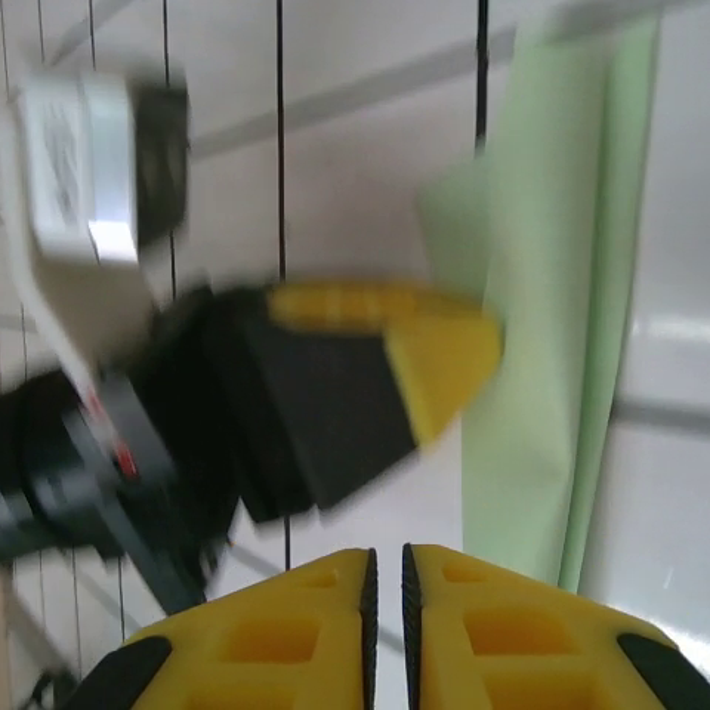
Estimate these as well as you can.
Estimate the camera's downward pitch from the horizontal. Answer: 43°
